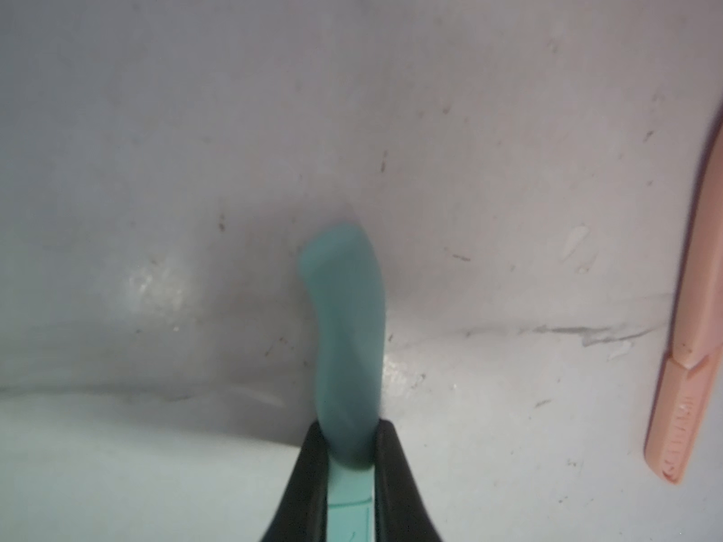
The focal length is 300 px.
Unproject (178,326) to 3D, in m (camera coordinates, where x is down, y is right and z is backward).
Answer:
(0.013, -0.045, -0.074)

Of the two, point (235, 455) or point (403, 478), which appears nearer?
point (403, 478)

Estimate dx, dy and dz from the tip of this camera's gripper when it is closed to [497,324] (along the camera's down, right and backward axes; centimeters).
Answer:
(-3.3, 4.5, -0.2)

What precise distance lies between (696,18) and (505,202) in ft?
0.199

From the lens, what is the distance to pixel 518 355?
106mm

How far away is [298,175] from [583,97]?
0.240 feet

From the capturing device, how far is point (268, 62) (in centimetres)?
5.9

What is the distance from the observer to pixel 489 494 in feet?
0.434

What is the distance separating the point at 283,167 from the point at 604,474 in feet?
0.633

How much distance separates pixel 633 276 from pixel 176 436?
0.496 feet

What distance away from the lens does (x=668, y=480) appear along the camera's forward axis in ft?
0.510

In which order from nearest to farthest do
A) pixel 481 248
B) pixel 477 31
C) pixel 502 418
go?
pixel 477 31
pixel 481 248
pixel 502 418

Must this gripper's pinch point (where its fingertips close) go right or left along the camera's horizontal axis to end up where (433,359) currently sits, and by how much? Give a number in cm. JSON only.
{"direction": "right", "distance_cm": 2.5}

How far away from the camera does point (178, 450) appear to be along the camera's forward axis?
0.286 feet

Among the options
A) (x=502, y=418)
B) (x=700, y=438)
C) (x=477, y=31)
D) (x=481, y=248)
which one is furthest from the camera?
(x=700, y=438)

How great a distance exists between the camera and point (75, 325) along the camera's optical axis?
68mm

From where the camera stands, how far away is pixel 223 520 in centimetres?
10.2

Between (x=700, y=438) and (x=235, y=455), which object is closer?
(x=235, y=455)

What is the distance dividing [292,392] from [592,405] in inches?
4.78

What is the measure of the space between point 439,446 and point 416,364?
39 millimetres

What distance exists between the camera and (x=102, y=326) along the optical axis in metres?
0.070

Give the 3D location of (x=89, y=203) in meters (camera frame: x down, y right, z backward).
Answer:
(-0.013, -0.055, -0.060)

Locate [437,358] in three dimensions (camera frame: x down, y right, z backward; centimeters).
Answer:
(2.6, 2.4, -9.8)

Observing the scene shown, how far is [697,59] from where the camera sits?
8.1cm

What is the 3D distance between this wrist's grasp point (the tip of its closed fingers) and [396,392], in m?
0.019

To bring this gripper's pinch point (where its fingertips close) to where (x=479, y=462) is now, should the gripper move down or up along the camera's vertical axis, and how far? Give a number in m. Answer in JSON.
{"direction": "down", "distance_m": 0.022}

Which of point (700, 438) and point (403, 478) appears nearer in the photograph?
point (403, 478)
